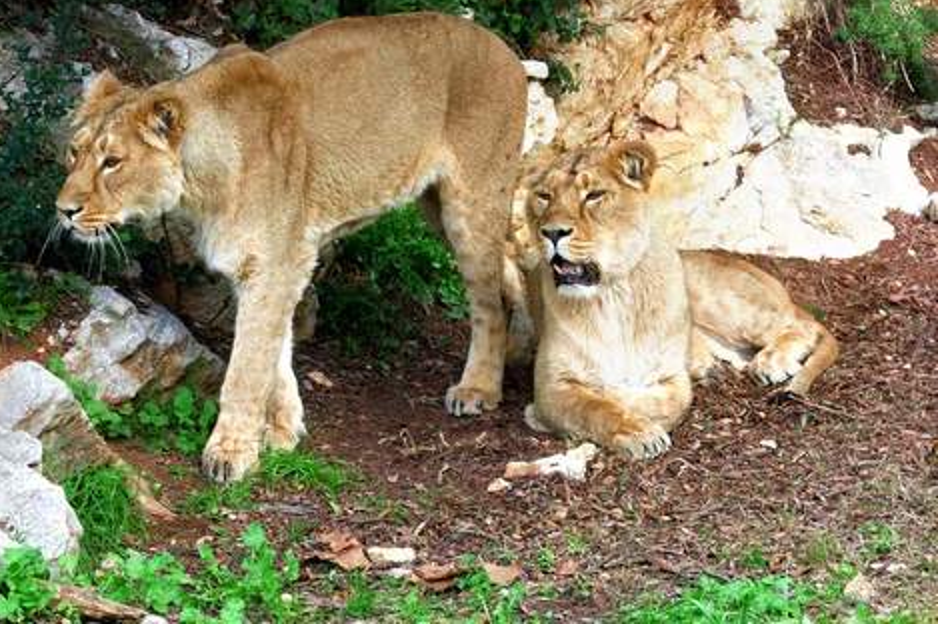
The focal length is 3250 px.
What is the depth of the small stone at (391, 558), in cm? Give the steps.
Opposite edges: (367, 557), (417, 557)
Physical span ≈ 18.5 cm
Span in pixels = 417 - 367 = 50 px
Depth = focal length · physical span / span in pixels = 3250 · 18.5 / 50 = 1202.5 cm
